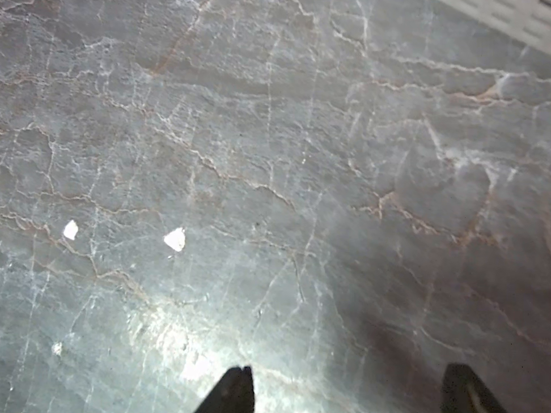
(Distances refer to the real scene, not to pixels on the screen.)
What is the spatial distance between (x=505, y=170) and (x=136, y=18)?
0.165 m

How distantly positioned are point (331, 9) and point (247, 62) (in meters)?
0.039

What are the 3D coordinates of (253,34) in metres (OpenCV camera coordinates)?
(-0.008, -0.067, 0.157)

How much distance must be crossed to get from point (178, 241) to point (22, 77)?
0.357 ft

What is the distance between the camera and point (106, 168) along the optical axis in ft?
0.576

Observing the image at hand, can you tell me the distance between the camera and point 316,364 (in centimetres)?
13.9

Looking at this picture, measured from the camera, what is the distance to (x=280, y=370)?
144mm

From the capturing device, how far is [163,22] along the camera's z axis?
0.172m

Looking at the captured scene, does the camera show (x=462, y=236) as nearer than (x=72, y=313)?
Yes

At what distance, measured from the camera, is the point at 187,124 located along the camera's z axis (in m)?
0.164

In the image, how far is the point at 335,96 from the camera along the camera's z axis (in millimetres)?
143

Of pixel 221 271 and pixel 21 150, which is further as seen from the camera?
pixel 21 150

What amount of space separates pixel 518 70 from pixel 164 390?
17.1 cm

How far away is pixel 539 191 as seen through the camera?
0.116m

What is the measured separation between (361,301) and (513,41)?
10.4 centimetres

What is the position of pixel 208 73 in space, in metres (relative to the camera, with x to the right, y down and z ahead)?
(-0.026, -0.052, 0.163)

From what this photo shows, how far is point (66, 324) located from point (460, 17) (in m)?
0.192

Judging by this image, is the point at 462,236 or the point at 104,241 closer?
the point at 462,236

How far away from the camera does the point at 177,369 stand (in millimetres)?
158

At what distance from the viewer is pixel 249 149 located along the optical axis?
0.154 m

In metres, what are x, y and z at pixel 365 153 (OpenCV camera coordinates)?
(0.034, -0.019, 0.138)

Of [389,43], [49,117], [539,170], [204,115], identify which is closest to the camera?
[539,170]

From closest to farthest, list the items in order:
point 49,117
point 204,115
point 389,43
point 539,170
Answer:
point 539,170 < point 389,43 < point 204,115 < point 49,117
